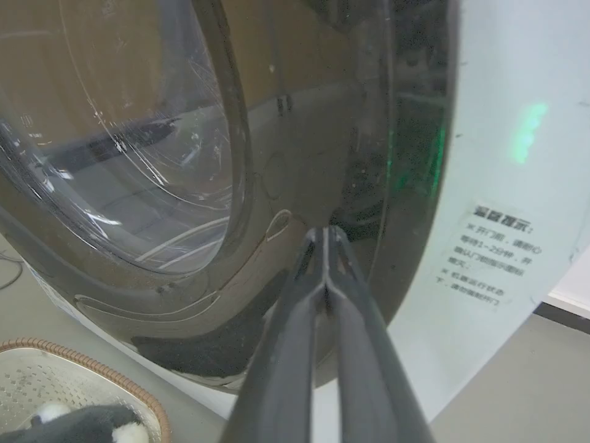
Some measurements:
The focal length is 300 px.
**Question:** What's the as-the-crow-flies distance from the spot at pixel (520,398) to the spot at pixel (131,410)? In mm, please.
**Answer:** 669 mm

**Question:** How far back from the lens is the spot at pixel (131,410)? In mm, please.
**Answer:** 393 mm

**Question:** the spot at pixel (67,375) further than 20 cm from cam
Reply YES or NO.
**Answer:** YES

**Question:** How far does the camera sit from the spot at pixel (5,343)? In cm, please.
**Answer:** 41 cm

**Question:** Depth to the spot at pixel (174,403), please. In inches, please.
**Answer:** 20 in

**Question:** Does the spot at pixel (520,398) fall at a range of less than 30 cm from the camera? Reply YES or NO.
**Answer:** NO

